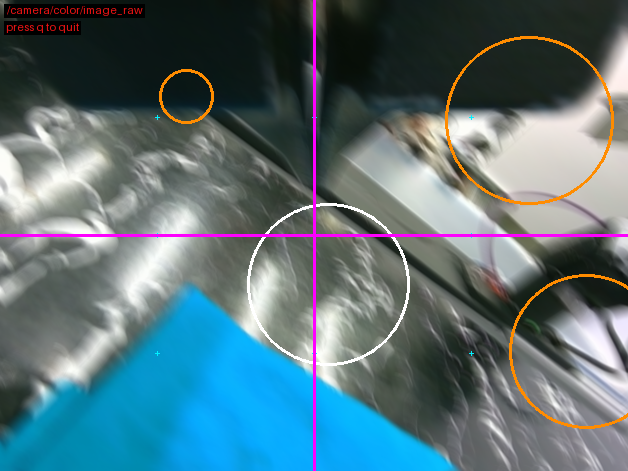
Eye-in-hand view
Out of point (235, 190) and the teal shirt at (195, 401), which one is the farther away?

point (235, 190)

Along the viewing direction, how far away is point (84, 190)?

181 millimeters

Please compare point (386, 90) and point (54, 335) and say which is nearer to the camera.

point (386, 90)

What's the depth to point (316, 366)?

198 millimeters

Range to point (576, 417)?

385 millimeters

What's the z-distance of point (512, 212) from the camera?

2315 millimeters

